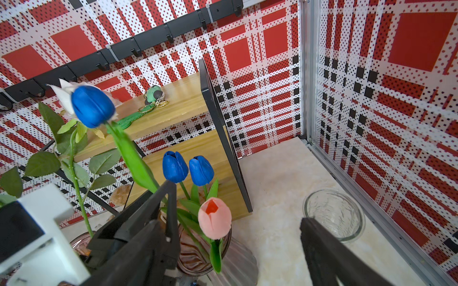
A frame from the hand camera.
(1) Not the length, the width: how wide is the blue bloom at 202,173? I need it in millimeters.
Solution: Somewhere near 32 mm.
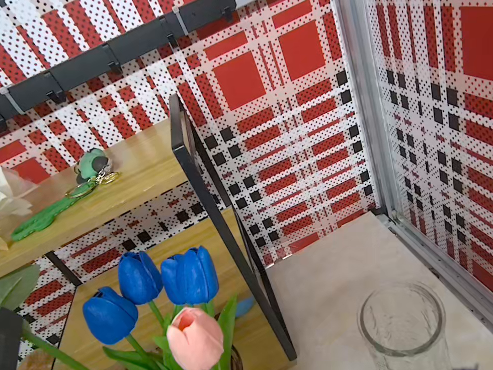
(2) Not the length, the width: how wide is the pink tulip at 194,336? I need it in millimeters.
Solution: Somewhere near 38 mm.
